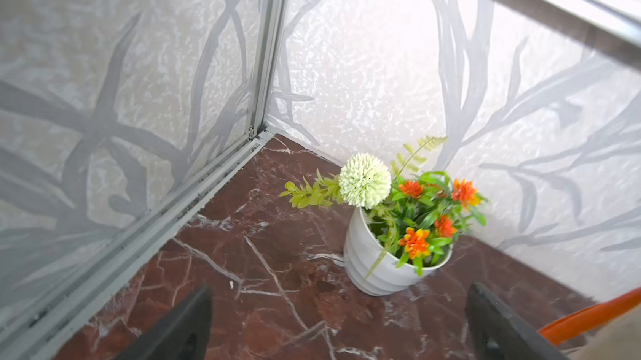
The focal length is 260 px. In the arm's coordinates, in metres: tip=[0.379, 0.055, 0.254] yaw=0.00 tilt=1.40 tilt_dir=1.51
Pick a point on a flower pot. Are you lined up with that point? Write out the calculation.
Flower pot: pixel (389, 267)
Spot straight below the gripper: below the picture
Error right in the picture ≈ 0.114 m
Error up in the picture ≈ 0.113 m
Picture right, in the arm's axes = (cos(yaw), sin(yaw)) = (cos(0.00), sin(0.00)) = (1.000, 0.000)
Picture up, in the arm's axes = (-sin(yaw), cos(yaw)) = (0.000, 1.000)
Move = error right × picture right + error up × picture up = 0.114 × (1.000, 0.000) + 0.113 × (0.000, 1.000) = (0.114, 0.113) m
Goal = tip + move = (0.379, 0.055) + (0.114, 0.113) = (0.493, 0.168) m
Length of the move = √(0.114² + 0.113²) = 0.161 m
Lined up (within 0.02 m)? 0.161 ≥ 0.02, so no
